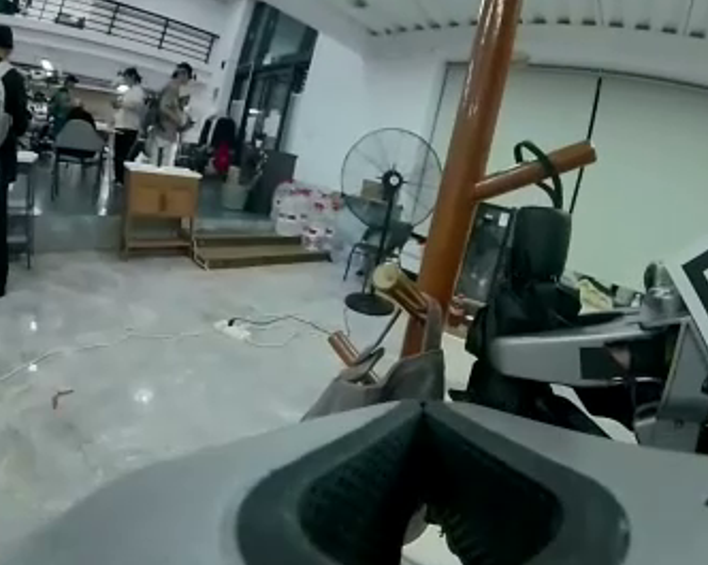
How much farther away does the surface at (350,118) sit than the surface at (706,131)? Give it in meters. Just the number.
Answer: 2.57
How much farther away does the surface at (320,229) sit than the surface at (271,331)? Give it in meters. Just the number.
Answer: 1.69
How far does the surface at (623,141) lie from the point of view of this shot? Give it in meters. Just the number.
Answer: 2.07
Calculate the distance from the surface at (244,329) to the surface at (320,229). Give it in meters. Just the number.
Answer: 1.97
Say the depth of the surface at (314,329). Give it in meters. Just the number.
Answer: 2.18
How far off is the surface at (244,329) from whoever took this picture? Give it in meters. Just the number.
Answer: 2.01
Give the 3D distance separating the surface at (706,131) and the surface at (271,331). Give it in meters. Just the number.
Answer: 3.82
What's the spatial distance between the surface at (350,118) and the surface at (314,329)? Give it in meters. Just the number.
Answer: 3.19
